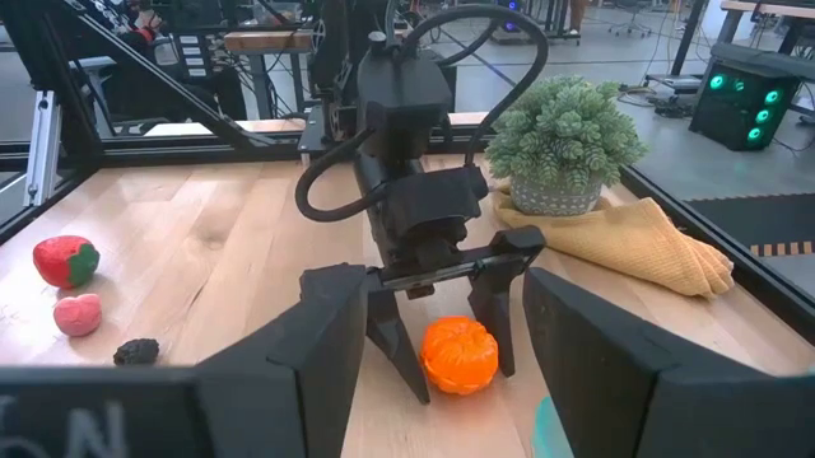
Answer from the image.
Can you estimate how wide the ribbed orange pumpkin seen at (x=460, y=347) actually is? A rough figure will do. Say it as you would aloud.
Five centimetres
